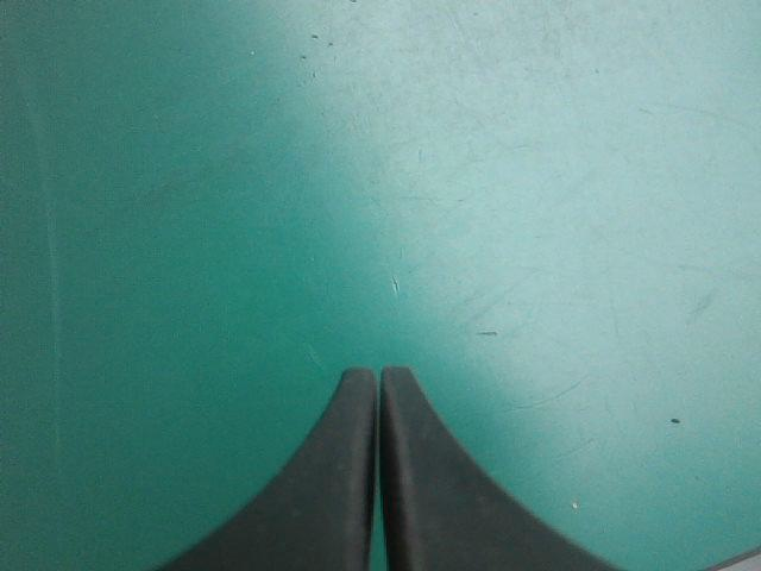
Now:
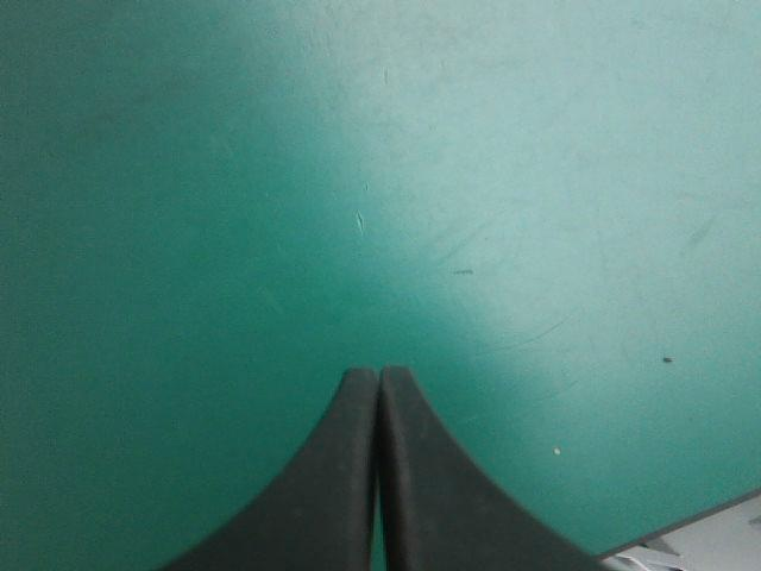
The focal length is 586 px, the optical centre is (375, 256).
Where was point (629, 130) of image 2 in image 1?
[639, 209]
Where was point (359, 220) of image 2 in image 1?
[394, 283]
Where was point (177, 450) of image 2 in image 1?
[223, 490]
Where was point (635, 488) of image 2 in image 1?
[648, 541]
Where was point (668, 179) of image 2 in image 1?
[675, 253]
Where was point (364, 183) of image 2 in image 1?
[399, 250]
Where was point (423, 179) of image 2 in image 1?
[452, 247]
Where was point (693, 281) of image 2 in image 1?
[700, 347]
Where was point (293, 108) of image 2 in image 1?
[337, 183]
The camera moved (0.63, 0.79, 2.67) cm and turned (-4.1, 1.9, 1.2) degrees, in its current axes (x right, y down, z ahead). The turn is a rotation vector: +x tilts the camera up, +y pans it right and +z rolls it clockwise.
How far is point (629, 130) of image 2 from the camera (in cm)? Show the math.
In image 1: (639, 209)
Lens distortion: small
With the camera's turn undone = (639, 209) rotated by (4.1, -1.9, -1.2) degrees = (617, 162)
Parallax in y = 162 - 130 = 32 px
Pixels from centre = 162 - 256 = -94 px
Depth = (focal length · move down - pixels from centre · move ahead) / parallax = (586 · 0.79 - (-94) · 2.67) / 32 = (462.94 - (-250.98)) / 32 = 713.92 / 32 = 22.3 cm
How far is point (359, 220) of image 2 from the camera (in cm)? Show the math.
In image 1: (394, 283)
Lens distortion: small
With the camera's turn undone = (394, 283) rotated by (4.1, -1.9, -1.2) degrees = (375, 241)
Parallax in y = 241 - 220 = 21 px
Pixels from centre = 241 - 256 = -15 px
Depth = (focal length · move down - pixels from centre · move ahead) / parallax = (586 · 0.79 - (-15) · 2.67) / 21 = (462.94 - (-40.05)) / 21 = 502.99 / 21 = 24.0 cm
